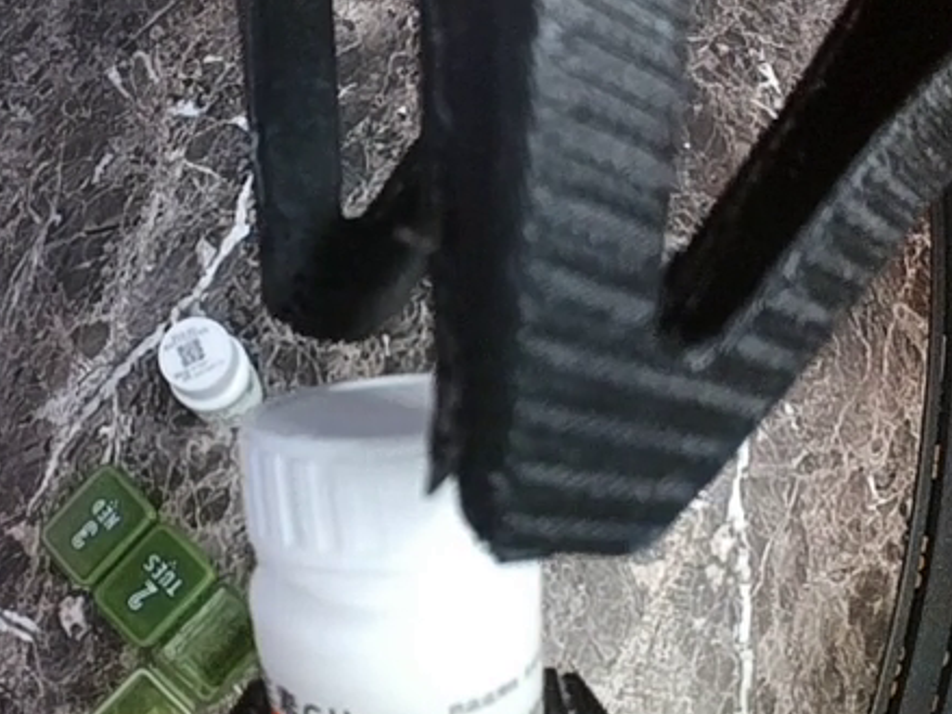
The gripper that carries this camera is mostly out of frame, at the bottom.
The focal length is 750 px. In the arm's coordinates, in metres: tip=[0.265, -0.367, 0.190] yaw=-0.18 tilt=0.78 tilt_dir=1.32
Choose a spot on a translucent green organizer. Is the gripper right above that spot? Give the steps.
Translucent green organizer: at (107, 513)
Spot straight below the gripper: (418, 710)
Error right in the image ≈ -0.098 m
Error up in the image ≈ 0.039 m
Image right, in the arm's axes = (cos(yaw), sin(yaw)) = (cos(-0.18), sin(-0.18)) = (0.984, -0.179)
Image up, in the arm's axes = (-sin(yaw), cos(yaw)) = (0.179, 0.984)
Move = error right * image right + error up * image up = -0.098 * (0.984, -0.179) + 0.039 * (0.179, 0.984) = (-0.089, 0.056) m
New position = tip + move = (0.265, -0.367) + (-0.089, 0.056) = (0.176, -0.311) m
Length of the move = sqrt((-0.089)^2 + 0.056^2) = 0.105 m
Lined up (within 0.02 m)? 0.105 >= 0.02, so no
